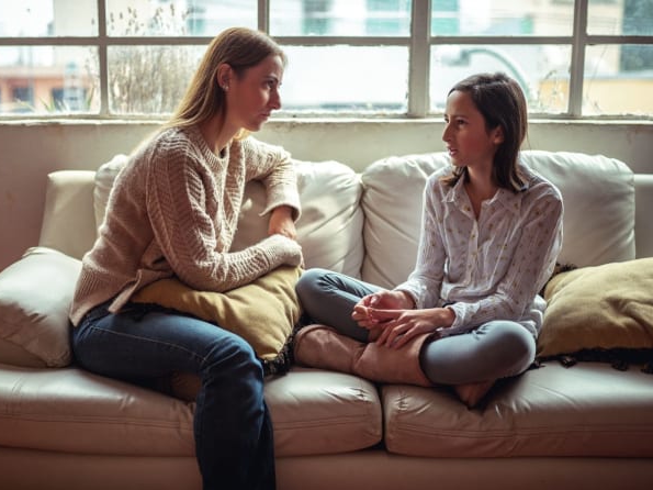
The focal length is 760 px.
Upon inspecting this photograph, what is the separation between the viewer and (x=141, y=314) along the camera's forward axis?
1.83 m

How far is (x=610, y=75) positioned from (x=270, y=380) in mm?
1713

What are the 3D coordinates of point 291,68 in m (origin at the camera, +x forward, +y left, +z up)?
(2.69, 0.13, 0.63)

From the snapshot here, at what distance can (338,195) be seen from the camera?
234cm

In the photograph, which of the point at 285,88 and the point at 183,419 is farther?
the point at 285,88

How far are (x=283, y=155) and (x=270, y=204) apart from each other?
195 millimetres

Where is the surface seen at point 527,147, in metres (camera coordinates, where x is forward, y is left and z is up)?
(2.62, -0.69, 0.33)

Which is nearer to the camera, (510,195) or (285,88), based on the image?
(510,195)

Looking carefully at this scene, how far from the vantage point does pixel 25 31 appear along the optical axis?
8.72 ft

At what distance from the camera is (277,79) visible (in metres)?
1.99

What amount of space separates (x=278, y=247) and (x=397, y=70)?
3.20ft

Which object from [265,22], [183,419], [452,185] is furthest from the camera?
[265,22]

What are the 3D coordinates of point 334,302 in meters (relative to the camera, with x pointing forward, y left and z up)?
(1.96, -0.02, -0.15)

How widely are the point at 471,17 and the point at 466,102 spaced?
34.6 inches

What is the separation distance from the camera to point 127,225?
1.87 m

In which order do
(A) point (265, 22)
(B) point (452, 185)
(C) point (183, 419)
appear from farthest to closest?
(A) point (265, 22) > (B) point (452, 185) > (C) point (183, 419)

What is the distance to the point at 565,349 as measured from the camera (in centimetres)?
194

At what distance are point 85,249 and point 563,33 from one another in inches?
70.2

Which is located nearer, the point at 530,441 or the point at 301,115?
the point at 530,441

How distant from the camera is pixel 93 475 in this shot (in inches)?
68.5

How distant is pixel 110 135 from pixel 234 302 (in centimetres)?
105

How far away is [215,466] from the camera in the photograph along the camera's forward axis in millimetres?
1611

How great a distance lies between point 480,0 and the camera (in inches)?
104
